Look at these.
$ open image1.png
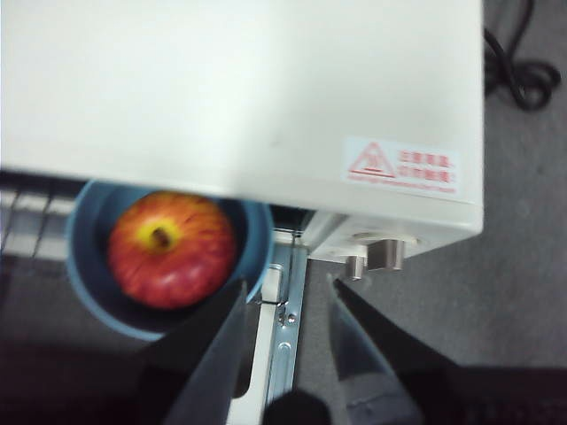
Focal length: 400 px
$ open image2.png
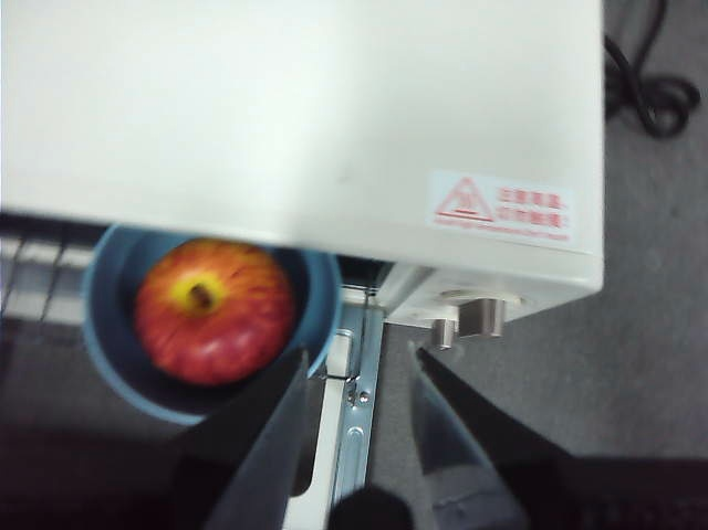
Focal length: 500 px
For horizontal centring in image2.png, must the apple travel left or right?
Right.
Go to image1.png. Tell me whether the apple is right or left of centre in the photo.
Left.
